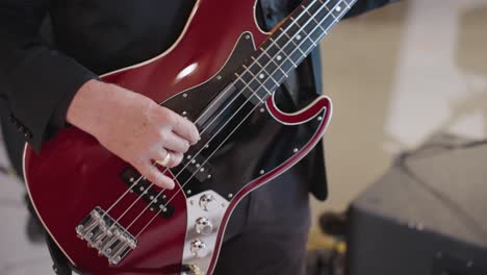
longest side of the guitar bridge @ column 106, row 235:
3 in
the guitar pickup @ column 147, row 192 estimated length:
4 in
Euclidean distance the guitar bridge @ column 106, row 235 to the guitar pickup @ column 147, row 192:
3 in
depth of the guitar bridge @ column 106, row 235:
46 in
